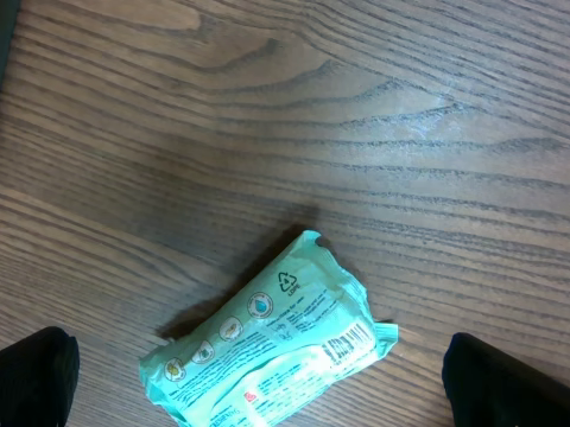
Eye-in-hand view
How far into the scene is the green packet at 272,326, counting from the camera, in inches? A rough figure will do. 7 inches
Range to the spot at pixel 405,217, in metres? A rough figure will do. 0.21 metres
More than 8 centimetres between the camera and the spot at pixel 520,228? yes
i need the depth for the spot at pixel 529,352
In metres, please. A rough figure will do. 0.22 metres
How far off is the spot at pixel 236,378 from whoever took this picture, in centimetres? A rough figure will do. 20 centimetres
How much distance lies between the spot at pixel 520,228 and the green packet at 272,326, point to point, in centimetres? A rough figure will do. 14 centimetres
